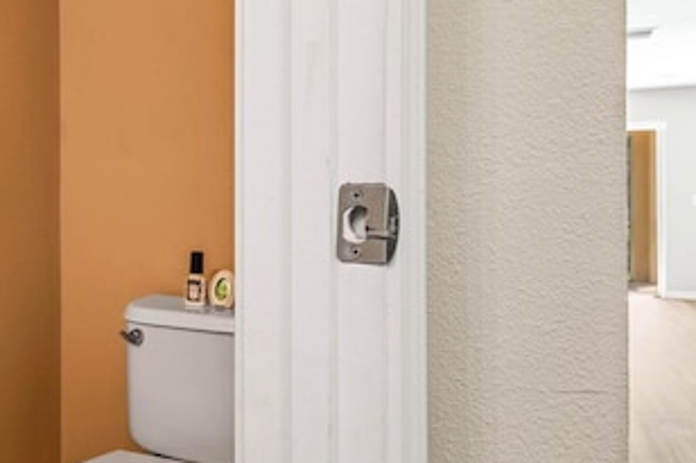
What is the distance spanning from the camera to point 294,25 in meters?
0.63

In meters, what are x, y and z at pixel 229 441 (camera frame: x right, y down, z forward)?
(-0.27, 0.47, 1.54)

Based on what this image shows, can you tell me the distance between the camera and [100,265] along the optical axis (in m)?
1.83

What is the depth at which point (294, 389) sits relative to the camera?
648 mm

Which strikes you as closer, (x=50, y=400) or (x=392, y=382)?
(x=392, y=382)

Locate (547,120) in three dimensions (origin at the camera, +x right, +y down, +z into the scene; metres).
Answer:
(0.18, -0.10, 0.67)

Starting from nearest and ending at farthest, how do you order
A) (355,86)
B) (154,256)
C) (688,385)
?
(355,86), (154,256), (688,385)

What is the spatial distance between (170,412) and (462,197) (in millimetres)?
1122

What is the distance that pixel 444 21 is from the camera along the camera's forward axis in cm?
69

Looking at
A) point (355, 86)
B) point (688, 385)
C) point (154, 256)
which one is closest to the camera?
point (355, 86)

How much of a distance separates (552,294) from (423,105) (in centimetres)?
21

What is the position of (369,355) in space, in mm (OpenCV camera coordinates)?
(15, 110, 631)

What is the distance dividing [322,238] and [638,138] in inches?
359

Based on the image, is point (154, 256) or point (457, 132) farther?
point (154, 256)

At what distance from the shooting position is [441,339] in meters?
0.70

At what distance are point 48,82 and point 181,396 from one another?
0.93 m

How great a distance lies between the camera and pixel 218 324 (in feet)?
5.01

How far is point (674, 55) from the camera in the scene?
244 inches

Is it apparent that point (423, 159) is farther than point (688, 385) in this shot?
No

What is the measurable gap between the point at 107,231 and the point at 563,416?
56.2 inches

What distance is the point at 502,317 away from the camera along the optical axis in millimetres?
686

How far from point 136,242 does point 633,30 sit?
180 inches

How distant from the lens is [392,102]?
62 cm
